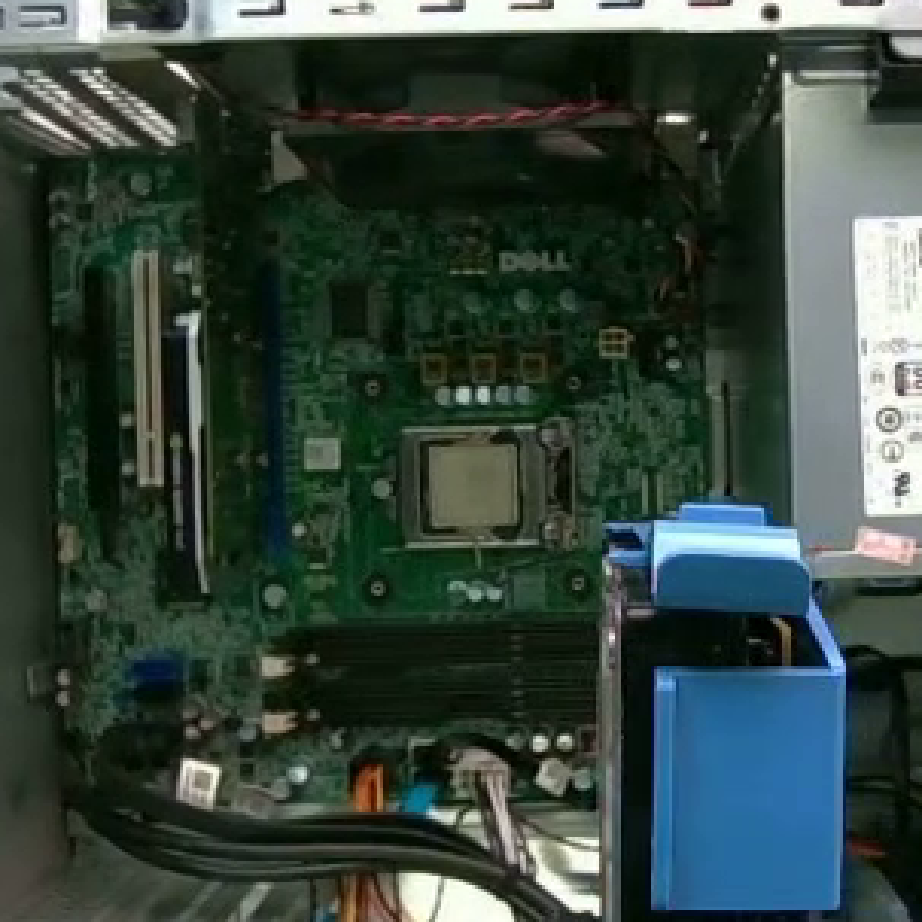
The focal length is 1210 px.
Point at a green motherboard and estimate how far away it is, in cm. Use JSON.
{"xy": [354, 439], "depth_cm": 44.9}
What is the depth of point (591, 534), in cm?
45.2
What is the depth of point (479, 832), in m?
0.434
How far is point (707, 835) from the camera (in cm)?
12.1
